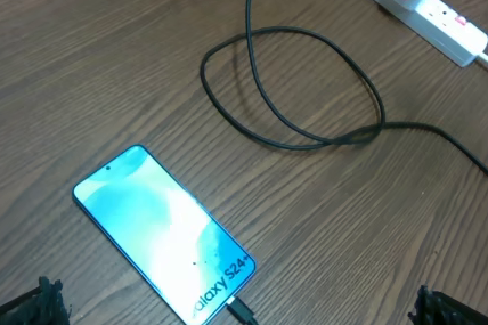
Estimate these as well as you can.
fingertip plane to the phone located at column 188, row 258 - 0.174 metres
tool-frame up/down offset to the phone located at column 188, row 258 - down by 0.124 metres
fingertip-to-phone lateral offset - left by 0.045 metres
